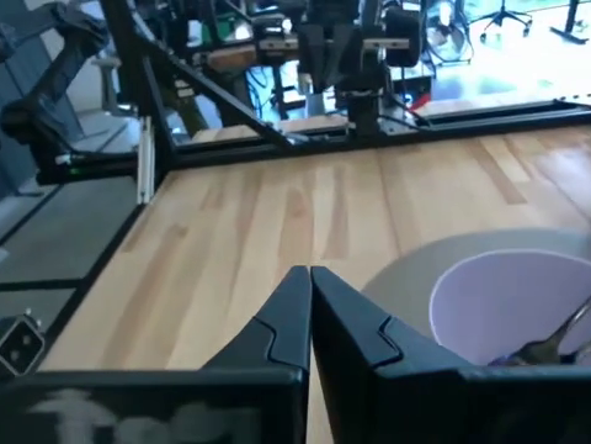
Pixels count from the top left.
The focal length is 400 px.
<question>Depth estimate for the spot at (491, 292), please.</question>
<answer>33 cm.</answer>
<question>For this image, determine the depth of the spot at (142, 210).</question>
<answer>63 cm.</answer>
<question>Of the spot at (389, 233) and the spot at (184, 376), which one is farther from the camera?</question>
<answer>The spot at (389, 233).</answer>
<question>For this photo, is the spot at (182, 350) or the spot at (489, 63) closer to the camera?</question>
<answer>The spot at (182, 350).</answer>
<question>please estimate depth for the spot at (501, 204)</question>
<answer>51 cm.</answer>
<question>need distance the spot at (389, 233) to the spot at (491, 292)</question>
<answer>17 cm.</answer>
